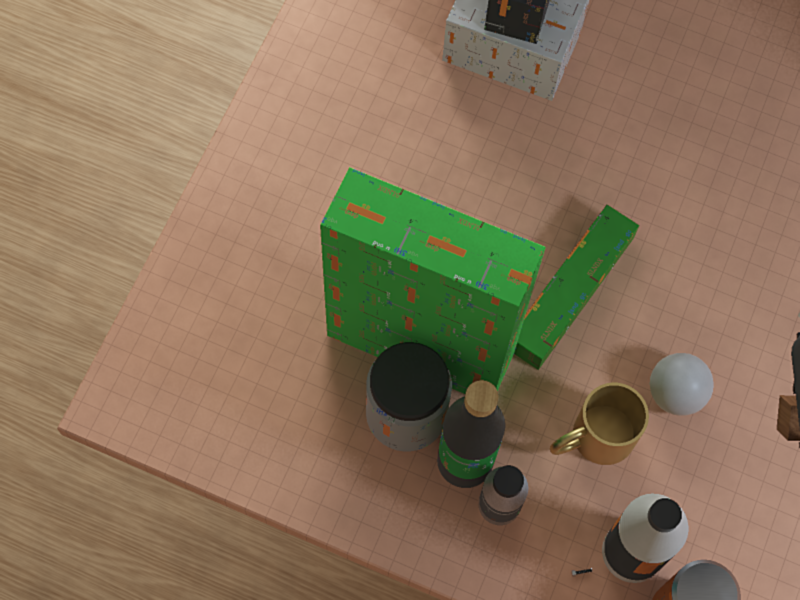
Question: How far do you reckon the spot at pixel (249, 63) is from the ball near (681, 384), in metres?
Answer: around 1.23 m

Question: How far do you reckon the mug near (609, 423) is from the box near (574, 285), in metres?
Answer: around 0.15 m

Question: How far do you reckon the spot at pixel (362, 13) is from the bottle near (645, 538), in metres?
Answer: around 0.73 m

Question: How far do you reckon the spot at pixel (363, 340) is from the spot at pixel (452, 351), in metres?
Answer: around 0.13 m

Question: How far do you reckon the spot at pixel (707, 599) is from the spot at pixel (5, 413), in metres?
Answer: around 1.27 m

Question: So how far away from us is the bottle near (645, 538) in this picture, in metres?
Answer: around 1.40 m

